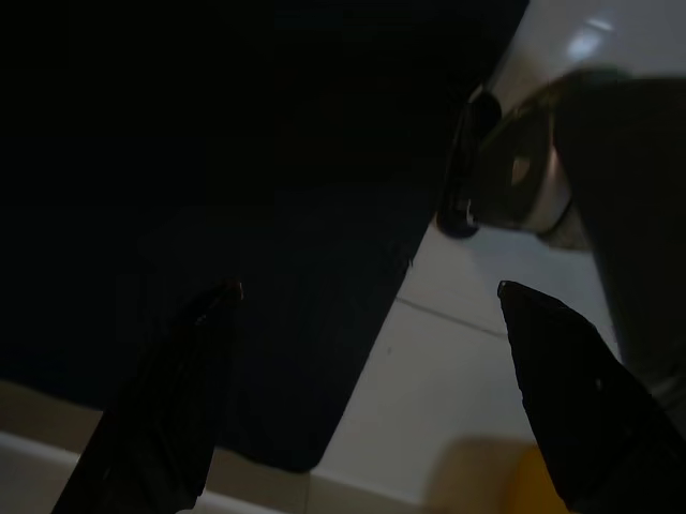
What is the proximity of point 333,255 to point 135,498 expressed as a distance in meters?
0.443

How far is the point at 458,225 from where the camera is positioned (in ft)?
1.728

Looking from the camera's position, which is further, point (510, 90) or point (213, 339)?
point (510, 90)

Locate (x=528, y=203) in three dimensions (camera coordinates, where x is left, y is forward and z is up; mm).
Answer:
(-106, 243, 31)

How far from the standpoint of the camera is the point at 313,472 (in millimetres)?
520

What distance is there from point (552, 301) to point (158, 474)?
0.266 ft

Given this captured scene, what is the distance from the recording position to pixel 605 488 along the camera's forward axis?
0.230 feet

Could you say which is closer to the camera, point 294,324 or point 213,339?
point 213,339

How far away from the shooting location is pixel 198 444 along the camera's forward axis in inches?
3.16

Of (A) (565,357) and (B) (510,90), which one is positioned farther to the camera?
(B) (510,90)

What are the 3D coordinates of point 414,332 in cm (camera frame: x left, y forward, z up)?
(-8.8, 53.4, -9.3)

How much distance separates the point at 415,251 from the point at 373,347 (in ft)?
0.422

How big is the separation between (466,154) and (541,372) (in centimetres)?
45.8

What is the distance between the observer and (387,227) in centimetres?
51.9

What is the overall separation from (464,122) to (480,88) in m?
0.048

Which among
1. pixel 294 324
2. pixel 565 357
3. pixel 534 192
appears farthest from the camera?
pixel 294 324

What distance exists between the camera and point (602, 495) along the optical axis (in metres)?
0.070

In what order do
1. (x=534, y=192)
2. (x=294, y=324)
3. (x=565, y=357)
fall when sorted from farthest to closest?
(x=294, y=324)
(x=534, y=192)
(x=565, y=357)

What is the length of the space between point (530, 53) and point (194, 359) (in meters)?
0.587

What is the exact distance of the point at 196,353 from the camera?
7.8cm

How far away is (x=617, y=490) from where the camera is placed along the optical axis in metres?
0.068

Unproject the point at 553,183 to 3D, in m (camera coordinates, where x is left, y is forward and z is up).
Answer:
(-0.112, 0.226, 0.039)

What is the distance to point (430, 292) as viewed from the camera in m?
0.536
